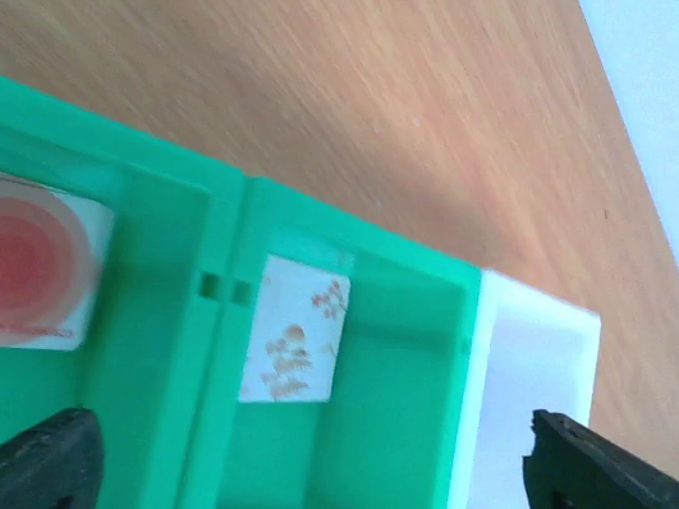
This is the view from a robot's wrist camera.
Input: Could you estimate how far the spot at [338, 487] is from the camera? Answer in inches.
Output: 9.4
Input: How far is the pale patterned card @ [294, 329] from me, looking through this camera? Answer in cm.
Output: 23.8
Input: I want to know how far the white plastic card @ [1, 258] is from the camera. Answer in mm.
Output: 162
